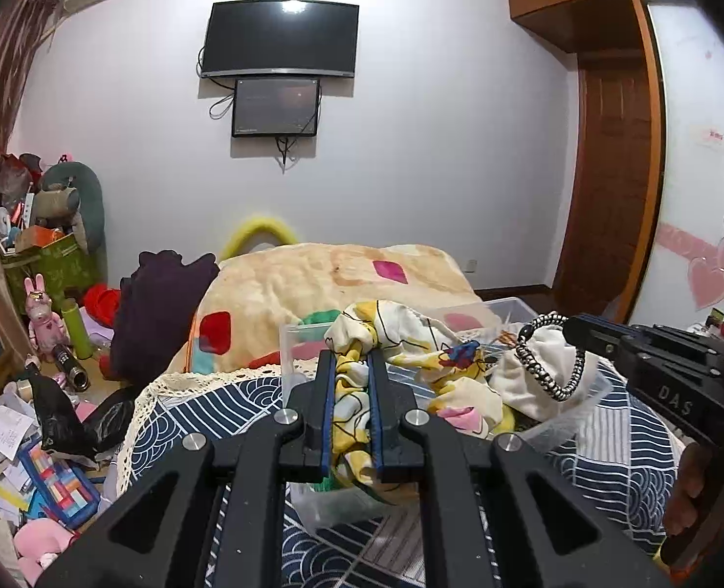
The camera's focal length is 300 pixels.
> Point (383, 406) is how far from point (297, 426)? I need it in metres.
0.027
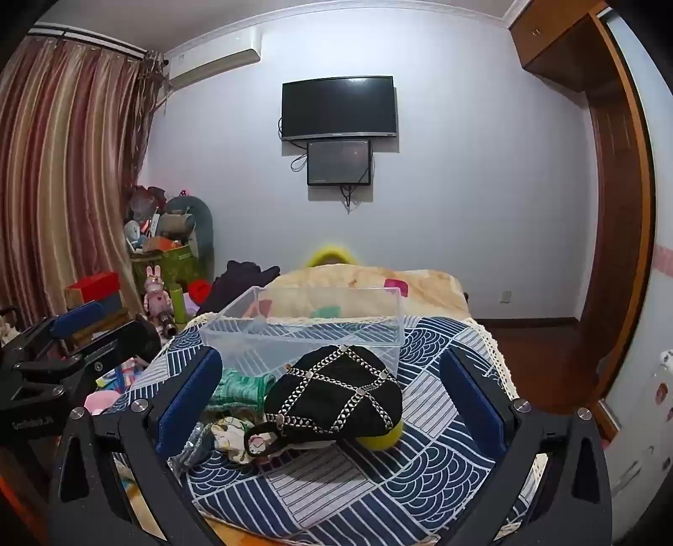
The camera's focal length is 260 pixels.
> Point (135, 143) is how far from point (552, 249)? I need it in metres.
3.402
